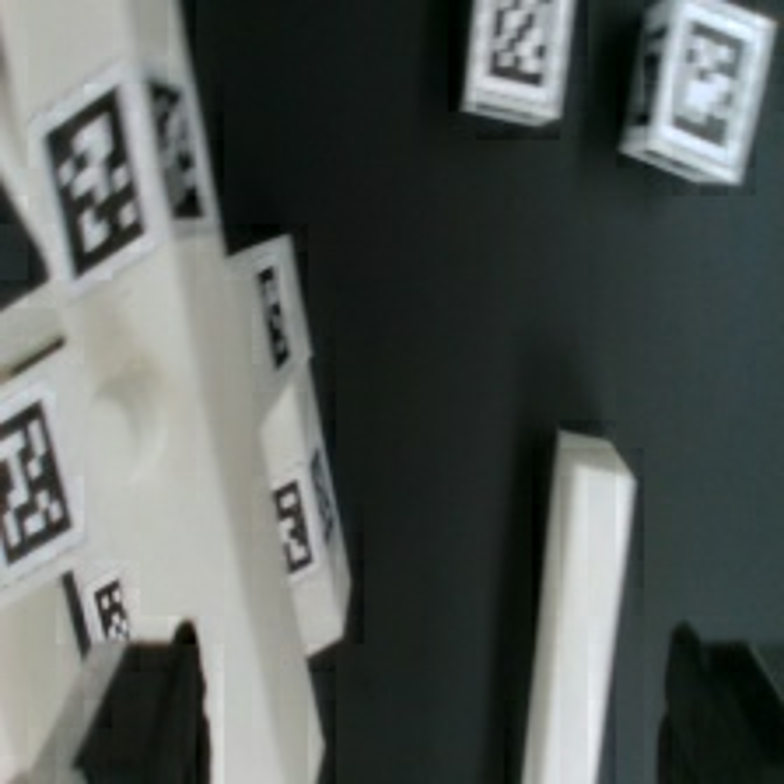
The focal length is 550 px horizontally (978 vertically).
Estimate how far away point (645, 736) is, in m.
0.25
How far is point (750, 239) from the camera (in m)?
0.22
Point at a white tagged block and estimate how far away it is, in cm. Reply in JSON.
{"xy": [593, 505], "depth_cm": 20.5}
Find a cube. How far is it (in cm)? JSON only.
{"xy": [519, 50], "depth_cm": 18.9}
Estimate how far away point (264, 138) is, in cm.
22.7
